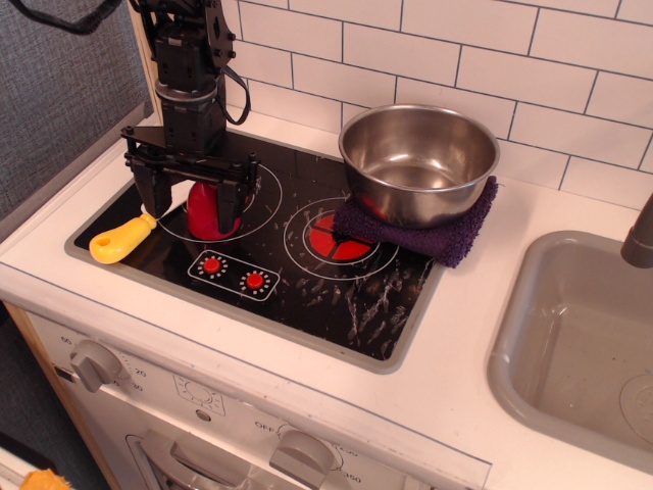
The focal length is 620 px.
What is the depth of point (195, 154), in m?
0.423
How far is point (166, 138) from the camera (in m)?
0.421
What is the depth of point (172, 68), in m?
0.387
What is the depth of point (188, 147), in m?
0.421
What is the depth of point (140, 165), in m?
0.438
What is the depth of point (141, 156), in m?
0.441
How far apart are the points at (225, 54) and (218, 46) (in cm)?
1.6
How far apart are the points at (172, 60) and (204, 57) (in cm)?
2.0
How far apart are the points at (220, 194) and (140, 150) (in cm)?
6.7
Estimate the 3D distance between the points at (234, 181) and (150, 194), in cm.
6.9
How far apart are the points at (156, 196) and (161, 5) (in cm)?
15.1
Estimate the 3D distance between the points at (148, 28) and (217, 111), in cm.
7.4
